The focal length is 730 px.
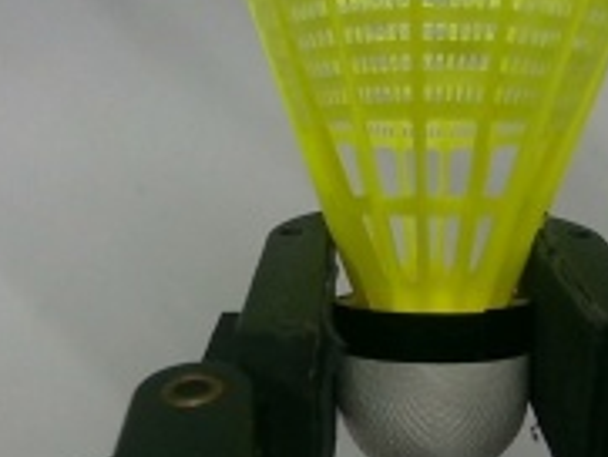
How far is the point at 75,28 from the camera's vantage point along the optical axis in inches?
8.44

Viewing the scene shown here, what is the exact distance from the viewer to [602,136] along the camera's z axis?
205 millimetres

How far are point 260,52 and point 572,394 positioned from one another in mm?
159

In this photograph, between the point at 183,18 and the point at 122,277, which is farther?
the point at 183,18

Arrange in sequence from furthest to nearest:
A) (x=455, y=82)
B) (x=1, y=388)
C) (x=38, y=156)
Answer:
(x=38, y=156)
(x=1, y=388)
(x=455, y=82)

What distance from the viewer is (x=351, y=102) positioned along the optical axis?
0.222 ft

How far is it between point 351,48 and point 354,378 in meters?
0.037

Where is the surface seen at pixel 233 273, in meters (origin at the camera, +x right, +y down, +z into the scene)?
(-0.018, 0.012, 0.190)

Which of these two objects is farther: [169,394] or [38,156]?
[38,156]

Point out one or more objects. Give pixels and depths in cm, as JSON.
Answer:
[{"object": "yellow plastic shuttlecock", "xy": [448, 45], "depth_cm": 6.2}]

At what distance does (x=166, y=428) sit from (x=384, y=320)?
0.027 meters

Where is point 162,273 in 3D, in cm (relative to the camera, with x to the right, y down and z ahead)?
(-3.5, 1.2, 19.0)

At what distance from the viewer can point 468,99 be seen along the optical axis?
0.064m

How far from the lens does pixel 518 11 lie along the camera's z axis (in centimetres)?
6.1

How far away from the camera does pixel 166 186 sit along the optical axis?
0.198 metres

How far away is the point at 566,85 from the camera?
0.213 ft

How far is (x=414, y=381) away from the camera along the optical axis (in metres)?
0.078

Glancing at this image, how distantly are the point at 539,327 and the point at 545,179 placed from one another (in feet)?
0.074
